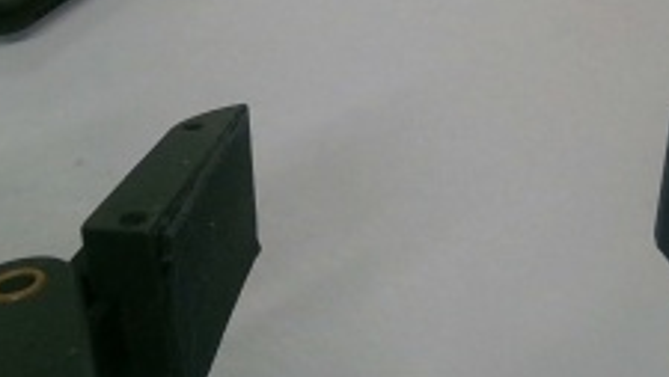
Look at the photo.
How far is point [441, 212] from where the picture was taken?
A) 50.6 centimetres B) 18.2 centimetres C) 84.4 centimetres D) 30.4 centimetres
B)
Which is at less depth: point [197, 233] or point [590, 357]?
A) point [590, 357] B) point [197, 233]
B)
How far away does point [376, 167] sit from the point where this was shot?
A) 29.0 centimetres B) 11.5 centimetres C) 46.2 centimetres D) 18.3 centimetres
D)
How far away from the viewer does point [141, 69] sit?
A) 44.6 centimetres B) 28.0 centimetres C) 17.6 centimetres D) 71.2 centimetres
C)
